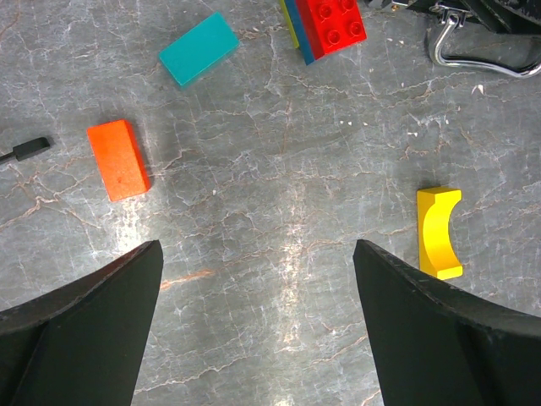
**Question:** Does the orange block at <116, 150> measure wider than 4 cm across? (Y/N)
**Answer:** N

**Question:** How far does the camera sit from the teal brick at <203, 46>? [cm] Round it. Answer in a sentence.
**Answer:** Its depth is about 24 cm.

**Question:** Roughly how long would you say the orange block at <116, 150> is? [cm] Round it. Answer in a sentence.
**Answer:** It's 5 cm long.

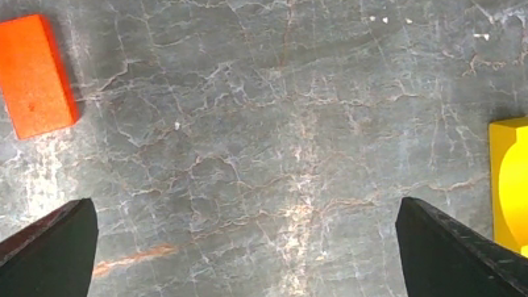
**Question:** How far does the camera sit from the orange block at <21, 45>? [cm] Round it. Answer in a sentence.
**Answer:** Its depth is about 24 cm.

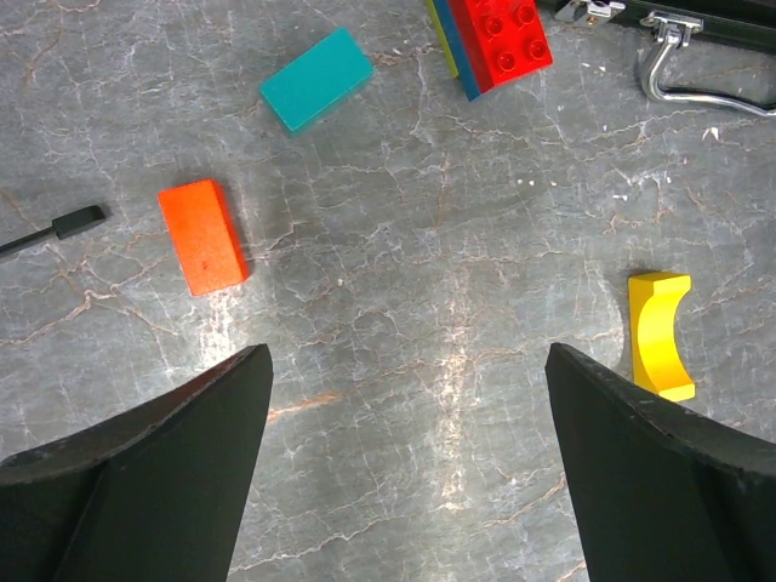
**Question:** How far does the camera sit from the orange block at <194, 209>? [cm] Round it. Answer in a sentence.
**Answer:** Its depth is about 24 cm.

